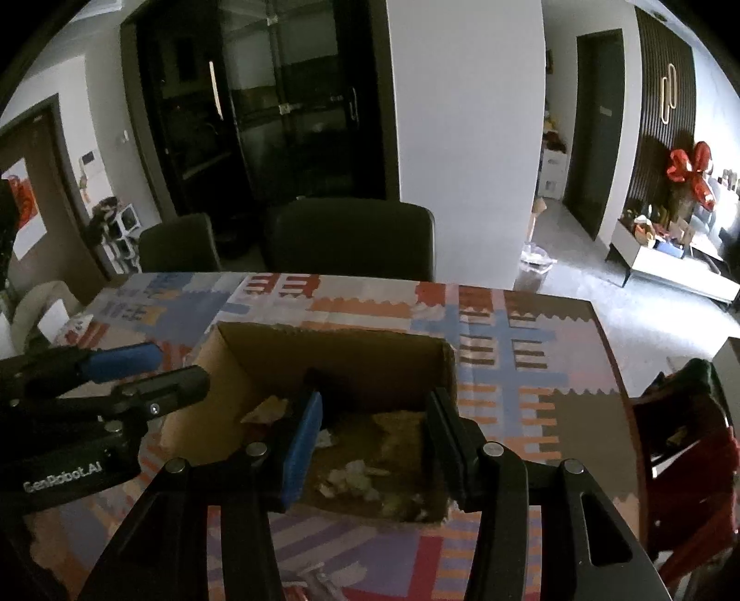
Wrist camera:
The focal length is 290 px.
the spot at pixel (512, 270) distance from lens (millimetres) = 1322
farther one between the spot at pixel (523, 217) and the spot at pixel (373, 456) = spot at pixel (523, 217)
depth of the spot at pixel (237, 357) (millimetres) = 294
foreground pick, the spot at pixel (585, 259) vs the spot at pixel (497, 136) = spot at pixel (497, 136)
